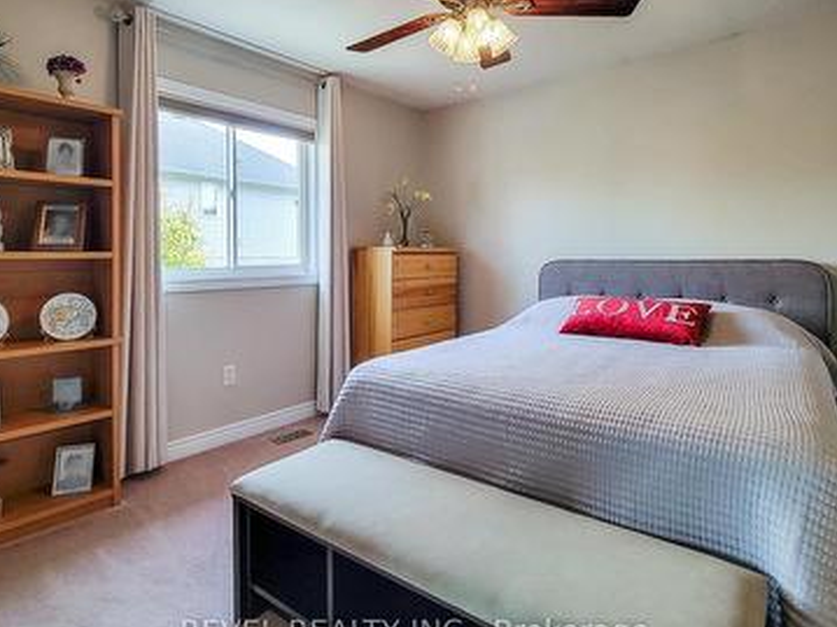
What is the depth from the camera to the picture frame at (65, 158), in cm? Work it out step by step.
Opposite edges: (45, 156), (85, 156)
Real size across the view ≈ 17.6 cm
Apparent size = 85 - 45 = 40 px
Focal length ≈ 510 px
Distance = focal length × real size / apparent size = 510 × 17.6 / 40 = 224.4 cm
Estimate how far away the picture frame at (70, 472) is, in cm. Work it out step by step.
Opposite edges: (73, 444), (73, 495)
Real size across the view ≈ 23.0 cm
Apparent size = 495 - 444 = 51 px
Distance = focal length × real size / apparent size = 510 × 23.0 / 51 = 230.0 cm
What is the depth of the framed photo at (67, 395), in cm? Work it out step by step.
Opposite edges: (67, 376), (67, 411)
Real size across the view ≈ 15.8 cm
Apparent size = 411 - 376 = 35 px
Distance = focal length × real size / apparent size = 510 × 15.8 / 35 = 230.2 cm
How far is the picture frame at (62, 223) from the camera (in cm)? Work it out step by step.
Opposite edges: (34, 226), (85, 226)
Real size across the view ≈ 22.5 cm
Apparent size = 85 - 34 = 51 px
Distance = focal length × real size / apparent size = 510 × 22.5 / 51 = 225.0 cm
